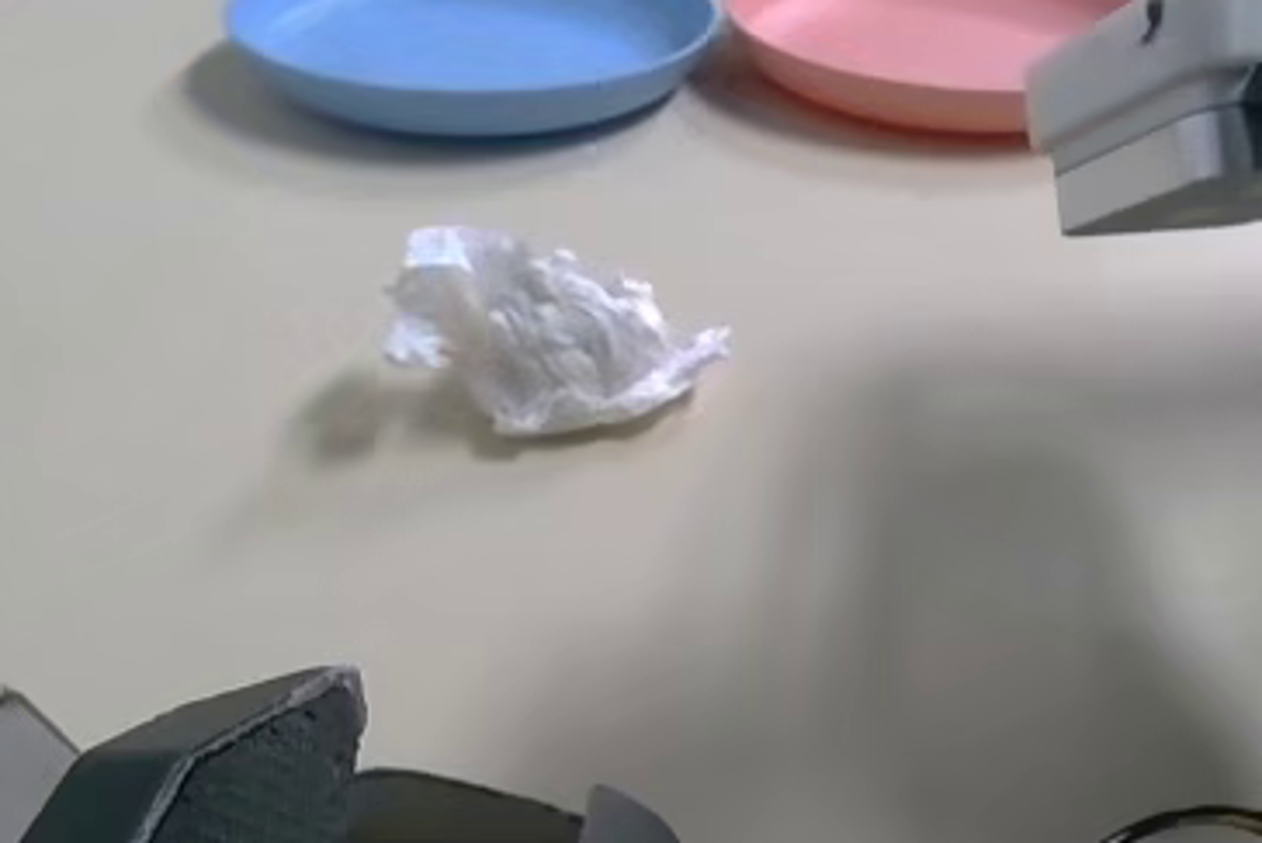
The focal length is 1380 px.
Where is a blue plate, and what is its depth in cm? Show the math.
Pixel: (355, 32)
Edge pixels: (230, 38), (712, 38)
Size in pixels = 712 - 230 = 482 px
True size: about 18.4 cm
Depth = focal length * true size / size in pixels = 1380 * 18.4 / 482 = 52.7 cm
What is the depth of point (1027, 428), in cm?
36.3
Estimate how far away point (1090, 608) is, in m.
0.30
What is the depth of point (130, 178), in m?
0.47
